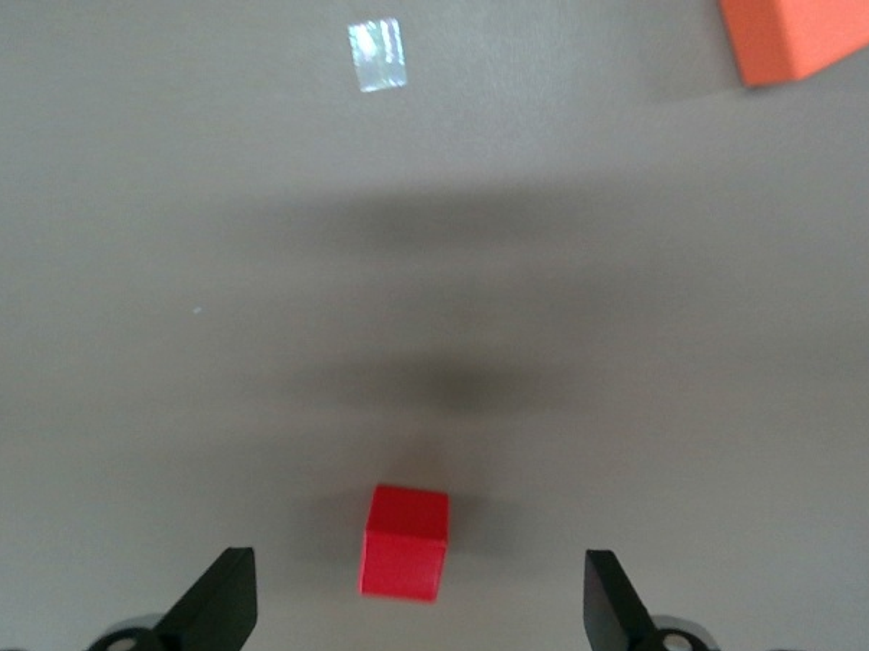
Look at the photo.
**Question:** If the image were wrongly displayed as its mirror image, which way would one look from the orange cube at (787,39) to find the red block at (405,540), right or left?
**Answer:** right

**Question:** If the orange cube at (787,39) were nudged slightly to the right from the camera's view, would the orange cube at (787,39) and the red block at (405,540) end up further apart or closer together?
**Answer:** further apart

